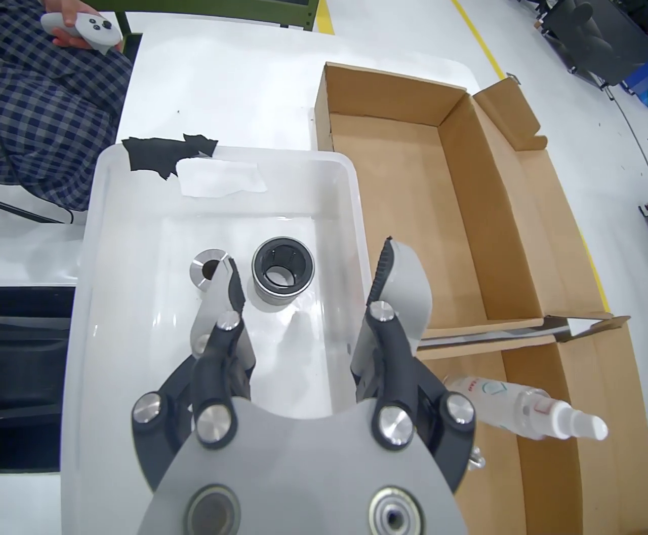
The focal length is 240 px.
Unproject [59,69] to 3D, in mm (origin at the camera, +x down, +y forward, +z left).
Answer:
(-328, 374, 446)

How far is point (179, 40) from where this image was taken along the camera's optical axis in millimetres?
347

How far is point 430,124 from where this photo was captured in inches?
14.90

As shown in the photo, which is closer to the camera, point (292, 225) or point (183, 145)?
point (183, 145)

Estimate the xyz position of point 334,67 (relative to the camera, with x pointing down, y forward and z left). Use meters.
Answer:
(-0.233, 0.287, -0.025)

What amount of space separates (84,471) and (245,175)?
9.06 inches

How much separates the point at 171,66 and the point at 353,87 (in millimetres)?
260

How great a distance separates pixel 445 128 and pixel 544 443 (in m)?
0.428

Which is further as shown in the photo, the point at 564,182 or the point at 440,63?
the point at 564,182

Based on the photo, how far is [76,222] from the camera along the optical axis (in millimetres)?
493

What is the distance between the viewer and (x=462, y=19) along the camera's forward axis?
1975 millimetres

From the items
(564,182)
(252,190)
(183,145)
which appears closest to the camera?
(183,145)

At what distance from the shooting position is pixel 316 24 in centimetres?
145.2

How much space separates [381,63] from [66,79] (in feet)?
1.839

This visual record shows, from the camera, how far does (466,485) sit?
235mm

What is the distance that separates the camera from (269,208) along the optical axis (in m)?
0.272

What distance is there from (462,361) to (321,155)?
27.9 centimetres

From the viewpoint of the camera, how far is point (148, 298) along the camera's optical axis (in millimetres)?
236

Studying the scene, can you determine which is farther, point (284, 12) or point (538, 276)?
point (284, 12)

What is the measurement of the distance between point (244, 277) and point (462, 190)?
1.054ft

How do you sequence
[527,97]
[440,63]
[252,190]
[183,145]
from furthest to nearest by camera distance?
[527,97] > [440,63] > [252,190] > [183,145]

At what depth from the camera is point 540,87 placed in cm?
193.0

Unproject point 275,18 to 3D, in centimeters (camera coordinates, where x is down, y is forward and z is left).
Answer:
(-70.3, 67.3, 11.5)
